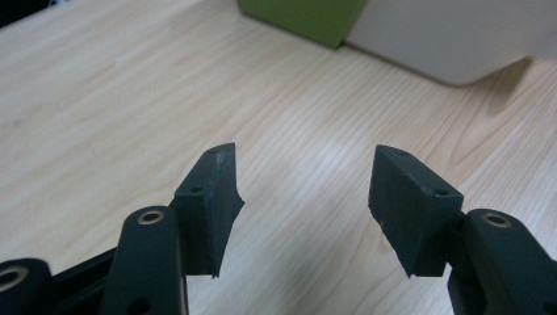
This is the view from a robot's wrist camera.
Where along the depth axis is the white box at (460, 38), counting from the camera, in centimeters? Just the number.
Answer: 17.1
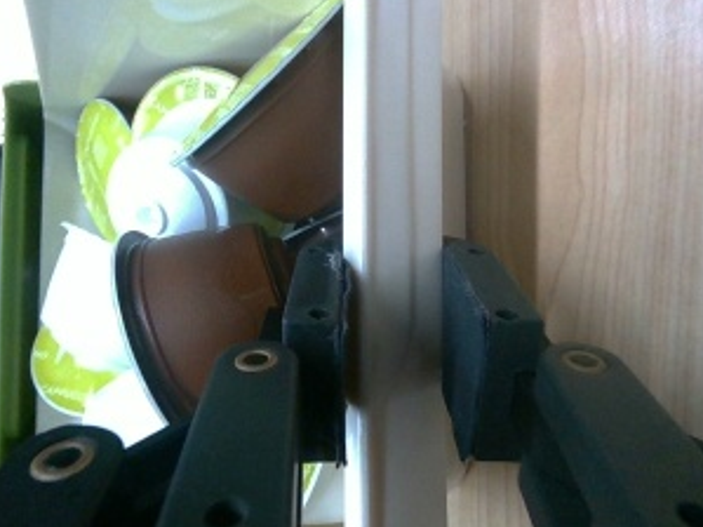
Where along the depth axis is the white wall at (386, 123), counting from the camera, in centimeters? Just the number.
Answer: 8.5
